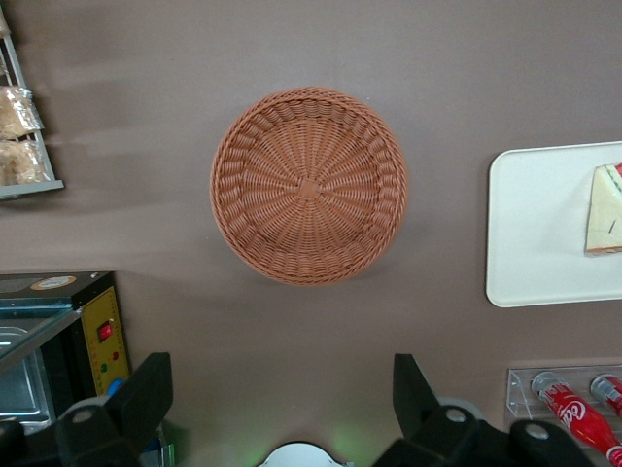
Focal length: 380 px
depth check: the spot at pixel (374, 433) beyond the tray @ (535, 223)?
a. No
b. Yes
b
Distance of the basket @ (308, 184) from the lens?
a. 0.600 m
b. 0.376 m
a
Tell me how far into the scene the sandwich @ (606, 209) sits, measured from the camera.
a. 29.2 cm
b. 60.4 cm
b
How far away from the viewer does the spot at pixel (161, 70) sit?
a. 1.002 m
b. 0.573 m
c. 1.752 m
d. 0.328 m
b
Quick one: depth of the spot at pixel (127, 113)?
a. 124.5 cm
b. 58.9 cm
b
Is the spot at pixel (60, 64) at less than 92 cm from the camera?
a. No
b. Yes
b
